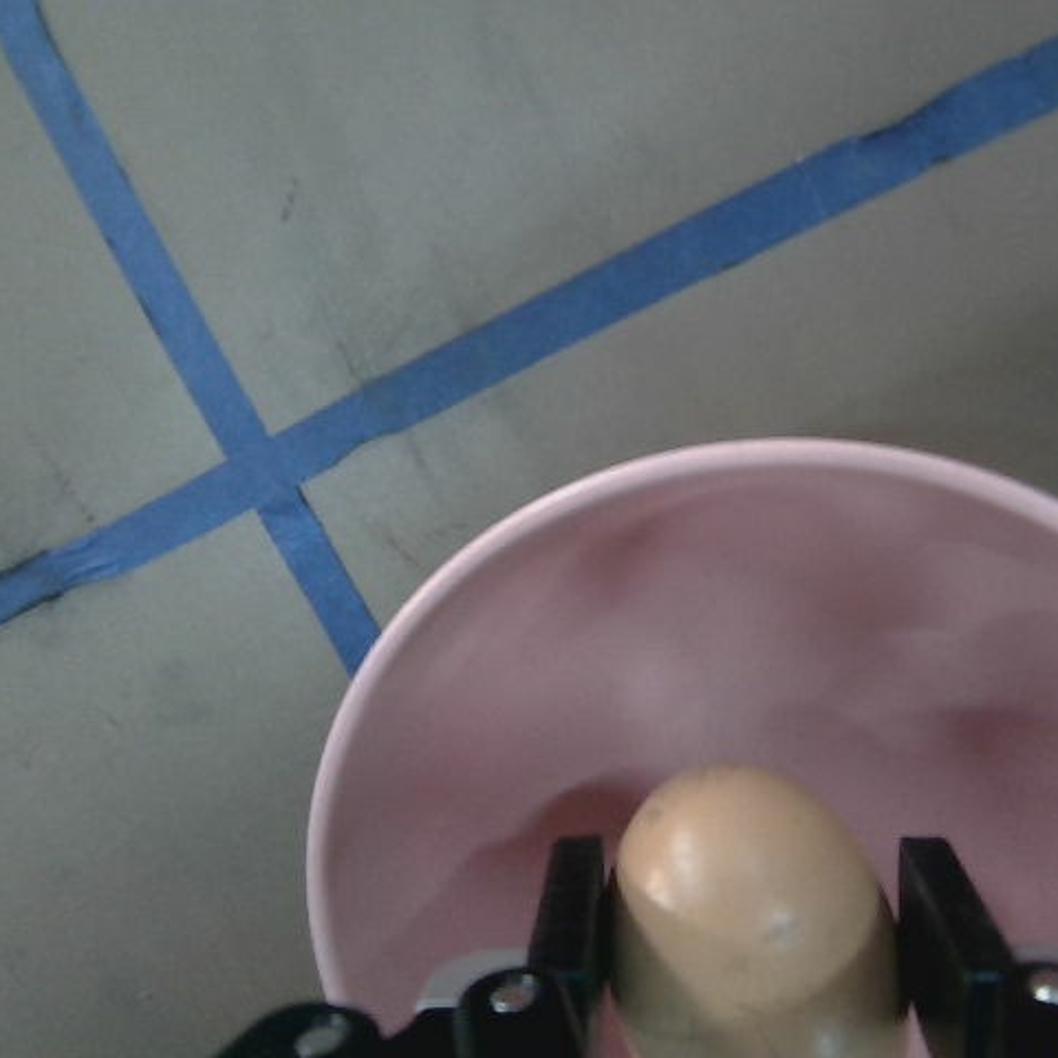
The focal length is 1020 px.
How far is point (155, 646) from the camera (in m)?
0.237
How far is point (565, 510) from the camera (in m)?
0.173
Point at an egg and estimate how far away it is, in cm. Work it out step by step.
Pixel: (754, 920)
Opposite edges: (616, 912), (889, 912)
Size in pixels = 889 - 616 = 273 px
Real size ≈ 3.8 cm
Depth = focal length · real size / size in pixels = 1020 · 3.8 / 273 = 14.2 cm
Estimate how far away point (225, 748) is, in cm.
23.9
